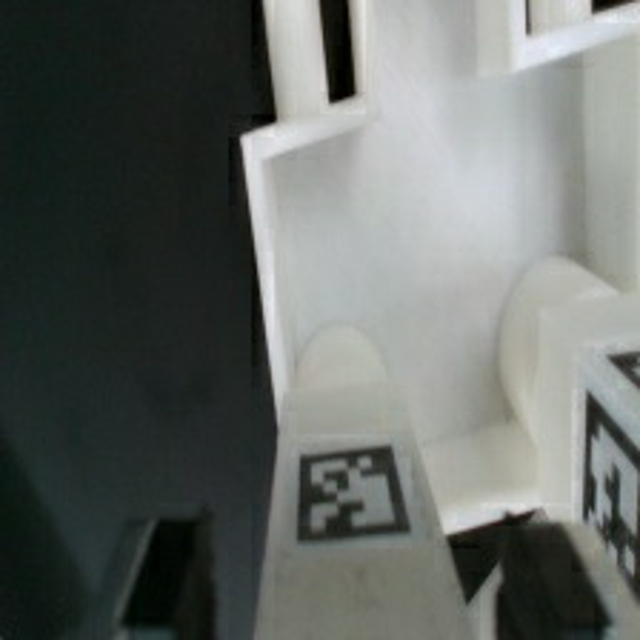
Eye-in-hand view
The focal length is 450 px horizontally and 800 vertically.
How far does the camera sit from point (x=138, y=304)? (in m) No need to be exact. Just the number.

0.15

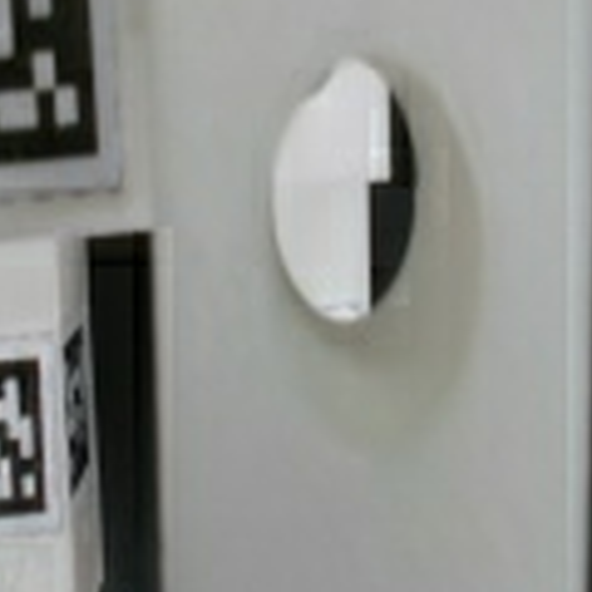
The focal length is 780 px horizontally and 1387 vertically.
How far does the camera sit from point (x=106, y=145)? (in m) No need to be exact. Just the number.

0.11

